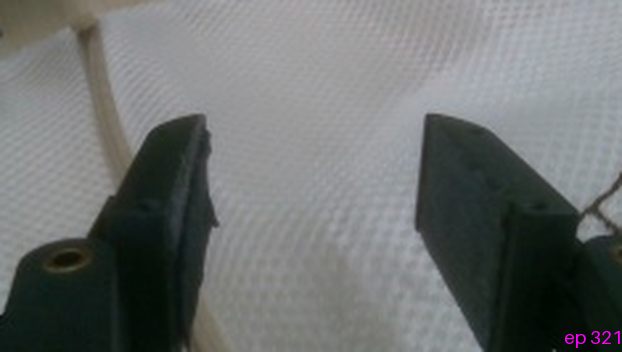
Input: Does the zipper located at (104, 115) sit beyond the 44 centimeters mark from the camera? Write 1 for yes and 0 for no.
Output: 0
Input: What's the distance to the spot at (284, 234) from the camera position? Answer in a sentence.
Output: The spot at (284, 234) sits about 18.9 centimeters away.
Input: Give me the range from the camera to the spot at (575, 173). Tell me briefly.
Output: 16.8 centimeters from the camera.
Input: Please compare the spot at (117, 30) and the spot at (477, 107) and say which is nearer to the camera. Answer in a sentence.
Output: The spot at (477, 107) is closer to the camera.
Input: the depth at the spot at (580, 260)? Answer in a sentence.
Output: I'd say 7.4 centimeters.
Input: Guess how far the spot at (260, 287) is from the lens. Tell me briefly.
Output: Around 18.1 centimeters.
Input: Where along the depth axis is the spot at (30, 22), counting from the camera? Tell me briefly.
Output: Depth: 25.4 centimeters.
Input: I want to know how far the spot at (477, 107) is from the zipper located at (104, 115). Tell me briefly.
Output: Around 14.0 centimeters.
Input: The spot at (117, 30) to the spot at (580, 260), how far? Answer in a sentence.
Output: My estimate is 21.9 centimeters.
